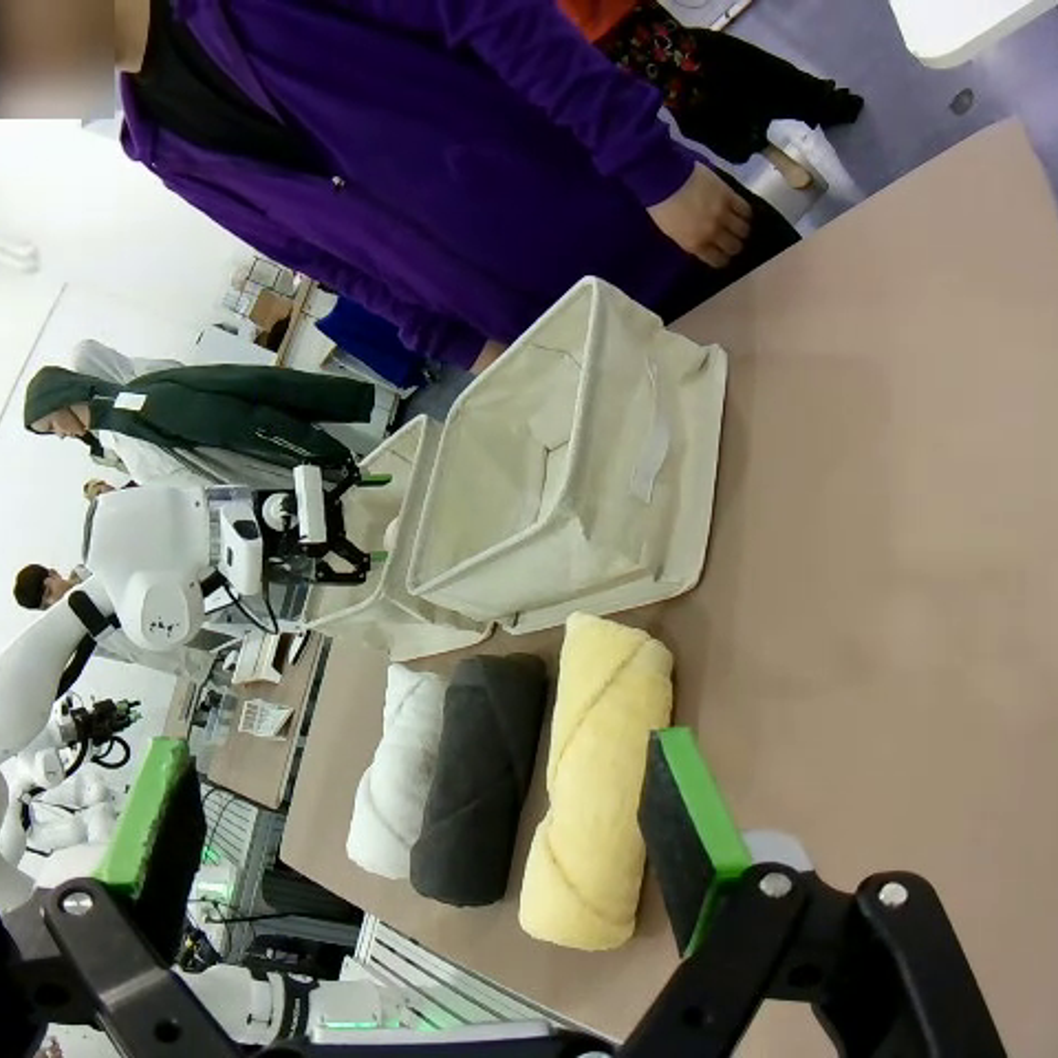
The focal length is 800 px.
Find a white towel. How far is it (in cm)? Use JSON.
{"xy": [386, 816], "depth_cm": 74.3}
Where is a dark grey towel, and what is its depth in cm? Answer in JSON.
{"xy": [494, 704], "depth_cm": 65.3}
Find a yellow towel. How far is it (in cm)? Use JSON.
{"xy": [583, 876], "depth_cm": 46.5}
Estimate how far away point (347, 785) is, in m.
1.04
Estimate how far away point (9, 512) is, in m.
5.21
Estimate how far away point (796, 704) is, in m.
0.44
